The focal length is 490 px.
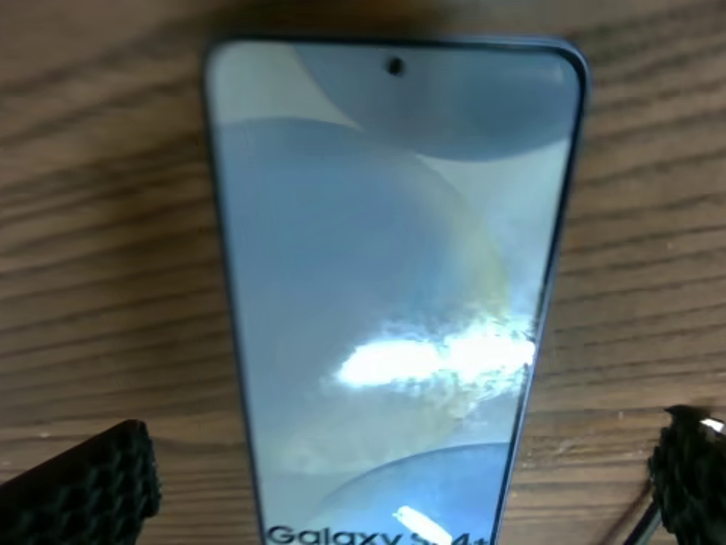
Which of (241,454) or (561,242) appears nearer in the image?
(561,242)

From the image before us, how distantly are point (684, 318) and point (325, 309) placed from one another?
93 millimetres

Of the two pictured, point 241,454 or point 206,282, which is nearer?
point 206,282

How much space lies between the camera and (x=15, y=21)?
10.1 centimetres

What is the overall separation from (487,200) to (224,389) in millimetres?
90

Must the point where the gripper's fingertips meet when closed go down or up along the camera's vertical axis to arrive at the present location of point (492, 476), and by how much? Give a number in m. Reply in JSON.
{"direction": "down", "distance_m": 0.025}

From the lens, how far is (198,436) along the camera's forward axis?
0.491 ft

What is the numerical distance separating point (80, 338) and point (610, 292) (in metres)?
0.14

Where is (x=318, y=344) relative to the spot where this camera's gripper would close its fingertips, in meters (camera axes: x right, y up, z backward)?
(-0.015, 0.016, -0.027)

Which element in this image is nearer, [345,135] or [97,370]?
[345,135]

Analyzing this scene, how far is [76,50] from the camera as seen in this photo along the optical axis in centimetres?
10.2

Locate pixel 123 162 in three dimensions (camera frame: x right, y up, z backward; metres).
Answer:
(-0.053, 0.024, -0.113)

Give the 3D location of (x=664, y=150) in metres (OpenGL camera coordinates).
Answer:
(0.067, 0.027, -0.105)

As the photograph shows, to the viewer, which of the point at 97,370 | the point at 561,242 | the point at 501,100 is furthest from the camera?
the point at 97,370

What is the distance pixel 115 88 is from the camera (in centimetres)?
10.5

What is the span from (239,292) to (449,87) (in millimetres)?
65

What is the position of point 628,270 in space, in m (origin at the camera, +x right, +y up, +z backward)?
(0.066, 0.001, -0.118)

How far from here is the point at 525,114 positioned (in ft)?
0.31

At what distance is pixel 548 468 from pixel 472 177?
0.10 metres

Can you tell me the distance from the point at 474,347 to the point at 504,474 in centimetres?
4.6

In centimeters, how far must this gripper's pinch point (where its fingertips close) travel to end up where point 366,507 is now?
6.5

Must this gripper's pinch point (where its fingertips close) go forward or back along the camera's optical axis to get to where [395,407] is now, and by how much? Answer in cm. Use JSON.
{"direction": "forward", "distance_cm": 3.5}

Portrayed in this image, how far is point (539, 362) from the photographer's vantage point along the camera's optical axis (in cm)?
13.2

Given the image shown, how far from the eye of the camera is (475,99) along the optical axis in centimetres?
9.4

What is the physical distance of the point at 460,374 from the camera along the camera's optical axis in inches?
4.90

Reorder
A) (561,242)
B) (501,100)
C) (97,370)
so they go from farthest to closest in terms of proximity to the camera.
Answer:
(97,370), (561,242), (501,100)

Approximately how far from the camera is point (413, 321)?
0.386 ft
